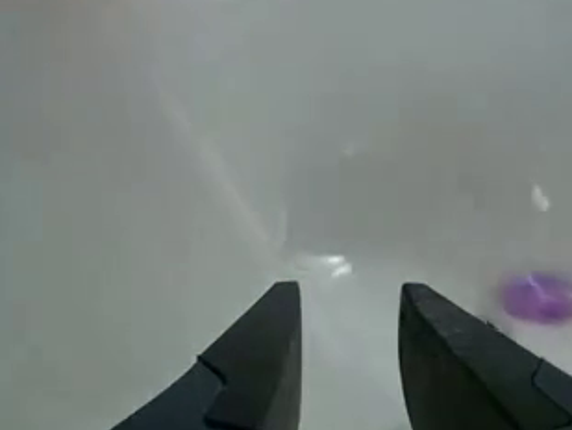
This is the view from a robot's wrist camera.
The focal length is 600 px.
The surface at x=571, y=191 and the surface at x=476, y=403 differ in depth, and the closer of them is the surface at x=476, y=403.
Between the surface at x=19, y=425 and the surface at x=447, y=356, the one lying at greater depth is the surface at x=19, y=425.
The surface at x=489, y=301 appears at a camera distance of 178 mm.
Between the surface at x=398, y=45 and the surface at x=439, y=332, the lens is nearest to the surface at x=439, y=332.
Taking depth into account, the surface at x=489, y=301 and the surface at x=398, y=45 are 80 mm apart.
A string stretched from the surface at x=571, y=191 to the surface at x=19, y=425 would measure 209 mm.
